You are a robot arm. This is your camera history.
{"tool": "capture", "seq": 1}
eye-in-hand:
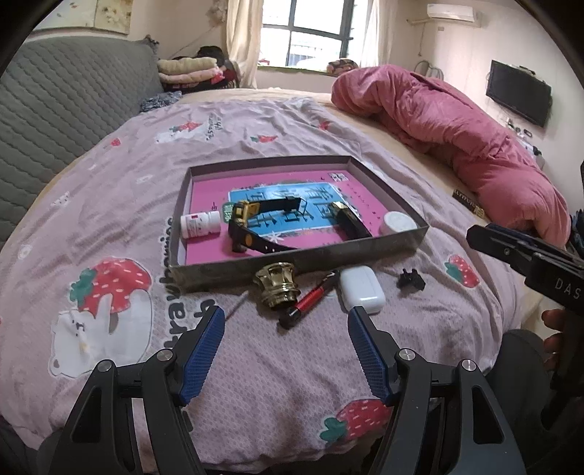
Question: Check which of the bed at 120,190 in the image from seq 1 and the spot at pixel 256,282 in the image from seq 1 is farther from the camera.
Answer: bed at 120,190 in the image from seq 1

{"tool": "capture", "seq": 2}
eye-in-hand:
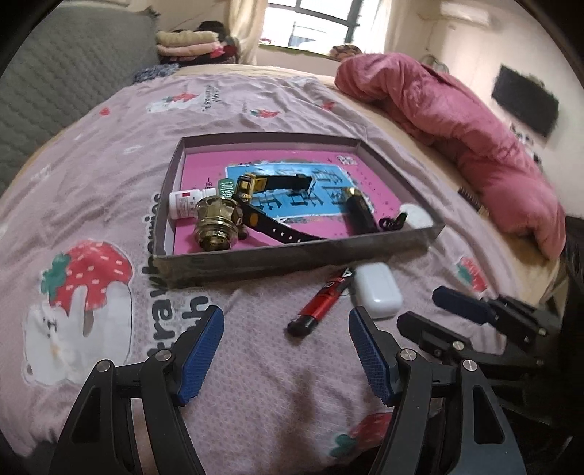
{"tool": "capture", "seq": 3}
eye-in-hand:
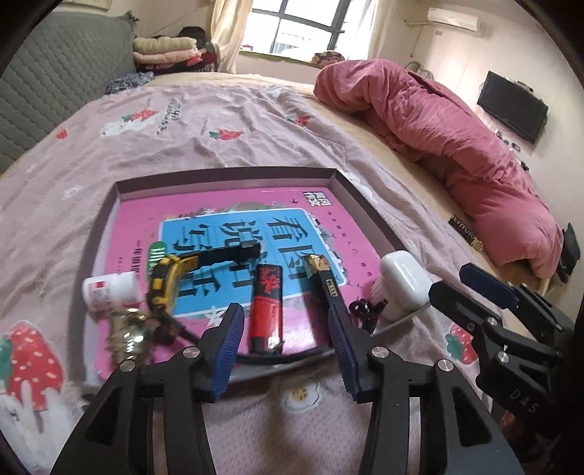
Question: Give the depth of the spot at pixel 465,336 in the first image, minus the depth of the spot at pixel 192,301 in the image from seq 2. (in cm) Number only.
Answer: 2.6

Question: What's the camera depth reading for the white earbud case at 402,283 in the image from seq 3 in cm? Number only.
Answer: 17.5

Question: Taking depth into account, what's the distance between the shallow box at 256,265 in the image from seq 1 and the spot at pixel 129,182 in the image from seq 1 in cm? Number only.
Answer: 33.8

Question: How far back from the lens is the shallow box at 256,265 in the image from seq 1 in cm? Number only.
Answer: 20.6

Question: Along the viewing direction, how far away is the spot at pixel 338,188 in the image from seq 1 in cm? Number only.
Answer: 36.2

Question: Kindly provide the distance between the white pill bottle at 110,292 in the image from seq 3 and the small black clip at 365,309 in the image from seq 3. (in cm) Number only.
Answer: 20.2

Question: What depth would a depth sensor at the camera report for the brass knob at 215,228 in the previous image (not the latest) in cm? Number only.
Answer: 16.7

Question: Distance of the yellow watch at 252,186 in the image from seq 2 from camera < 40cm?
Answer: Yes.

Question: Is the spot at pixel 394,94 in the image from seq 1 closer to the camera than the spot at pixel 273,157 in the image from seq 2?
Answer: No.

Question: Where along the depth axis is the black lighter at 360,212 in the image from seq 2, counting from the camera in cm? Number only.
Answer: 22.6

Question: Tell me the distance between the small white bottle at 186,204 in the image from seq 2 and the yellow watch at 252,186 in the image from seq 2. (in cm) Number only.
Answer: 6.4

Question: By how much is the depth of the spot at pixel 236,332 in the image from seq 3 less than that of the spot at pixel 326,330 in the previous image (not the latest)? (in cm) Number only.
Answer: 6.8

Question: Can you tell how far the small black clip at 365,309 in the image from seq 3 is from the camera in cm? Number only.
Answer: 17.5

